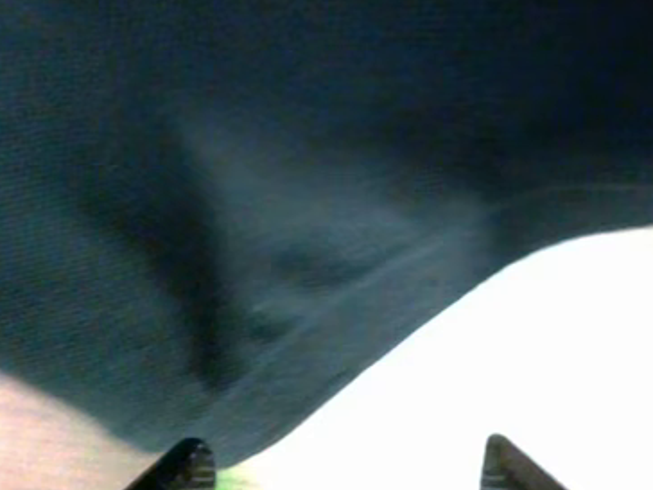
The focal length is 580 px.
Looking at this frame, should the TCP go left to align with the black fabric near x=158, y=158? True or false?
true
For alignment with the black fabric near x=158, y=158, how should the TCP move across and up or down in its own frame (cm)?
2.6 left, then 4.6 up
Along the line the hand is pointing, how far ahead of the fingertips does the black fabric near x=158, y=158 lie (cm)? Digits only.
1.8
